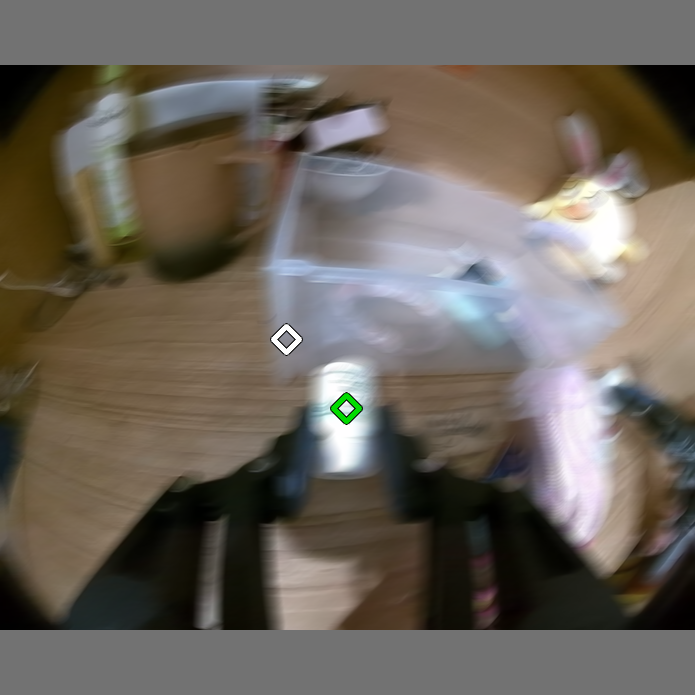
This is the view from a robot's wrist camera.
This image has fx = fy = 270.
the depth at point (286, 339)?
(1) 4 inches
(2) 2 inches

1

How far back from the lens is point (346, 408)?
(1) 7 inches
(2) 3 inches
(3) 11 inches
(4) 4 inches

4

